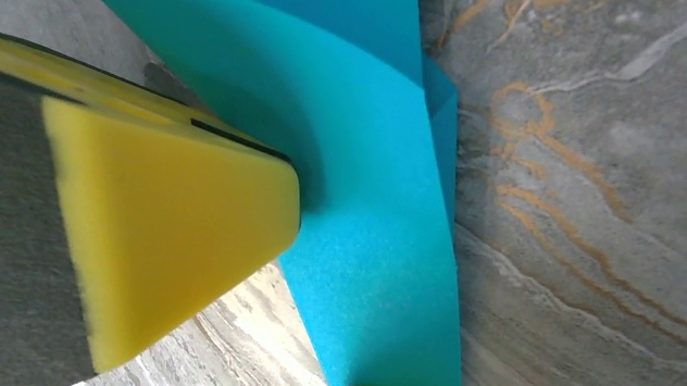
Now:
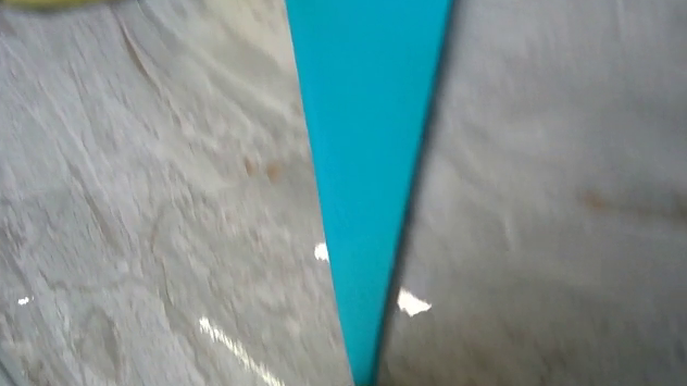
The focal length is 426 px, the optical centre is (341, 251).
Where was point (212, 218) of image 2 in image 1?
out of view
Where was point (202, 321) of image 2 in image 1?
out of view
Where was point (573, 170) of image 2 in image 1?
out of view
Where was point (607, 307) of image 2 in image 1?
out of view
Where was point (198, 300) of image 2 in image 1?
out of view
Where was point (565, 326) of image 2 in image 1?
out of view
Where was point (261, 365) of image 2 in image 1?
out of view
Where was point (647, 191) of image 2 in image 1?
out of view
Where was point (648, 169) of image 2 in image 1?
out of view
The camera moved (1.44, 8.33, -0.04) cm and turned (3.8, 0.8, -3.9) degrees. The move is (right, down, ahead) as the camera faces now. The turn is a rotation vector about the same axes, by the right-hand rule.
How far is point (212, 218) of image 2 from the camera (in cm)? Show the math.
Match in image 1: out of view, so can't triangulate
Depth ≈ 11.7 cm
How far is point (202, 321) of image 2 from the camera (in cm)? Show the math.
Match in image 1: out of view, so can't triangulate
Depth ≈ 12.6 cm
